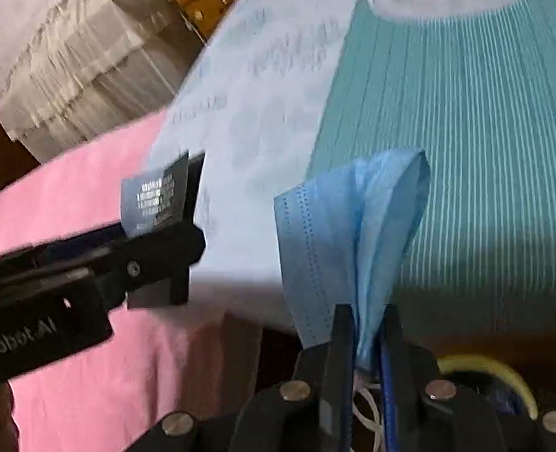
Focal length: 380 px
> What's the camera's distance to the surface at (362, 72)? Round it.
About 32 cm.
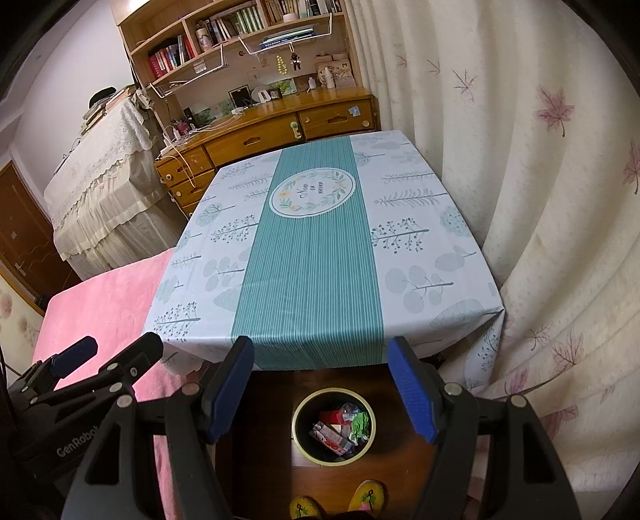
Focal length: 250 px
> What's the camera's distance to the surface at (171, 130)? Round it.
About 106 cm.
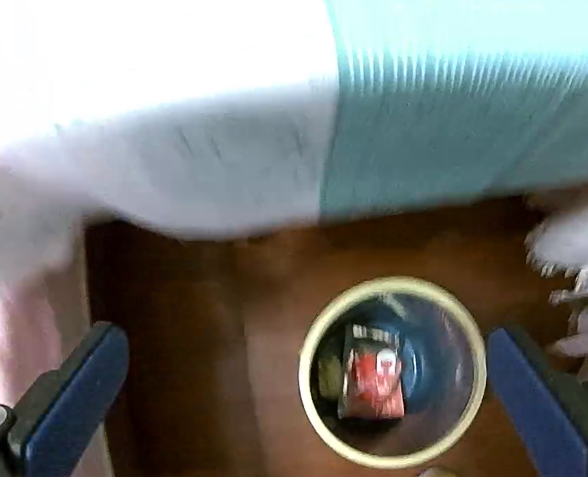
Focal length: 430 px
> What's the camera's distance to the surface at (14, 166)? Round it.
About 17 cm.
